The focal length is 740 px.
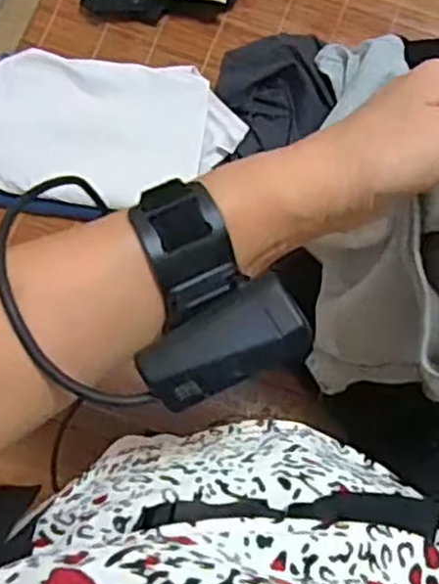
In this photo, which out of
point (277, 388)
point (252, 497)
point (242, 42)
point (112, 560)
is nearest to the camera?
point (112, 560)

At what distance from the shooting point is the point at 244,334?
30.9 centimetres

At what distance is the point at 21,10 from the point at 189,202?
75.8 centimetres

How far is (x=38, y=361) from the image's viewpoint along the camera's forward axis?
313 millimetres

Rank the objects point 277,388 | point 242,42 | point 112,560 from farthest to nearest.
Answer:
1. point 242,42
2. point 277,388
3. point 112,560

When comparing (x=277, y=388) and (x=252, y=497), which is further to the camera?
(x=277, y=388)

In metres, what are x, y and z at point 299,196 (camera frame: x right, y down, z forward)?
(0.035, -0.042, 0.319)

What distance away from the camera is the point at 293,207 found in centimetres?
32.2

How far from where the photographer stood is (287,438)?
0.417 metres

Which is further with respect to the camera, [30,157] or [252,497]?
[30,157]

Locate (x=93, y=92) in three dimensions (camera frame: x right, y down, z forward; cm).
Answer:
(-15.2, -24.1, 88.1)

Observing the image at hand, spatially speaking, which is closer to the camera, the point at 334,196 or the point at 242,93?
the point at 334,196

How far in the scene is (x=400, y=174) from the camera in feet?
1.043

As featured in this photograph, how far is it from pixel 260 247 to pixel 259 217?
0.64 inches

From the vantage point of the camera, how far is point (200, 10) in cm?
89.9

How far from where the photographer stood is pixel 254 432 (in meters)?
0.438

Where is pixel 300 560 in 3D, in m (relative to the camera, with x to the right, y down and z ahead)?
(0.031, 0.101, 0.289)

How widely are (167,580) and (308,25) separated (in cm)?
82.4

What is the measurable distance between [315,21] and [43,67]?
0.349 meters

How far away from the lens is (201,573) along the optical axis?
244mm

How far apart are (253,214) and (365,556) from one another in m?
0.148

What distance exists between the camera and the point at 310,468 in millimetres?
374

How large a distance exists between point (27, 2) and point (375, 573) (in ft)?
2.875
